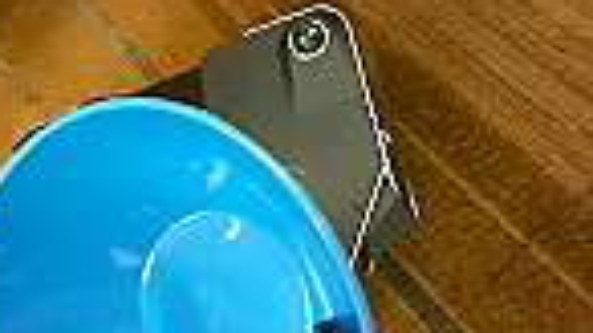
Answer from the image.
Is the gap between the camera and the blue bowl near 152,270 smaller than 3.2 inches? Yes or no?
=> No.
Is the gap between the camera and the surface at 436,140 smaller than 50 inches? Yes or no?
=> Yes.
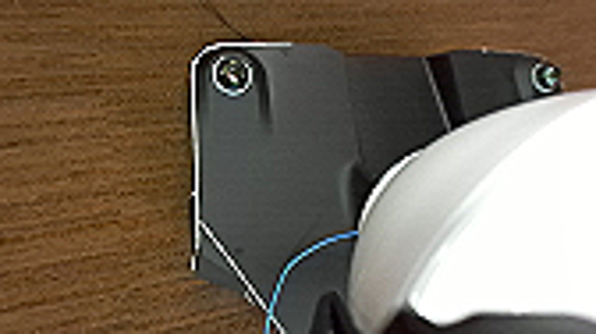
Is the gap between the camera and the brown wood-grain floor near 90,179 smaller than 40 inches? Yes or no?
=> Yes.
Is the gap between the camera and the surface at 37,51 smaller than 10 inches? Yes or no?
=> No.
